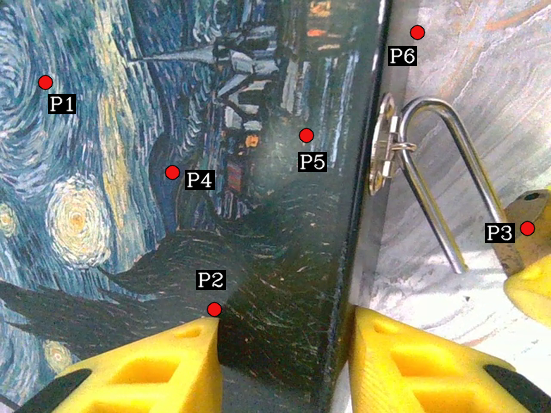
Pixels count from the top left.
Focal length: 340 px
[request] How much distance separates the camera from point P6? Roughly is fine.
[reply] 14 centimeters.
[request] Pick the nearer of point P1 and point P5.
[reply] Point P5.
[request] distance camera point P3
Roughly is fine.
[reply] 11 centimeters.
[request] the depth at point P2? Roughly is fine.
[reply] 9 centimeters.
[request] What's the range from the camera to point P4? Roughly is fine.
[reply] 9 centimeters.
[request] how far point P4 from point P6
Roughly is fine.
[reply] 12 centimeters.
